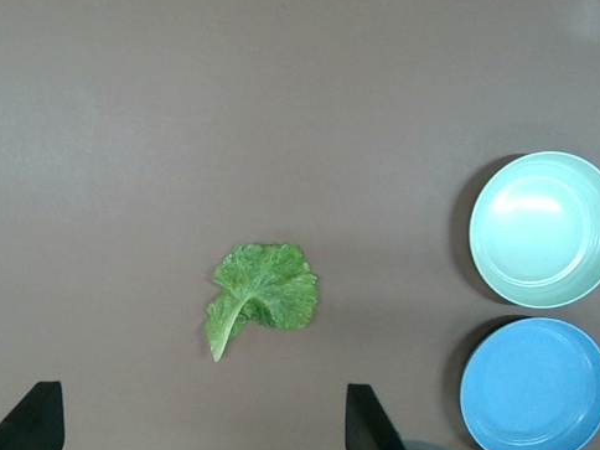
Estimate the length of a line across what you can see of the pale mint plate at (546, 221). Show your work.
Physical span: about 19.6 cm
Edges: (493, 176), (599, 283)
Apparent span = sqrt((599 - 493)^2 + (283 - 176)^2) = 151 px
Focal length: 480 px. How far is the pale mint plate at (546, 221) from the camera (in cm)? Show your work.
Distance = focal length * physical span / apparent span = 480 * 19.6 / 151 = 62.3 cm
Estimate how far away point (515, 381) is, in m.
0.634
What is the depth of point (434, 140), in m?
0.614
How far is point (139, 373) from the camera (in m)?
0.625
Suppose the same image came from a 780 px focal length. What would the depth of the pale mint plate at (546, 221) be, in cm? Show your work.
Distance = focal length * physical span / apparent span = 780 * 19.6 / 151 = 101.2 cm
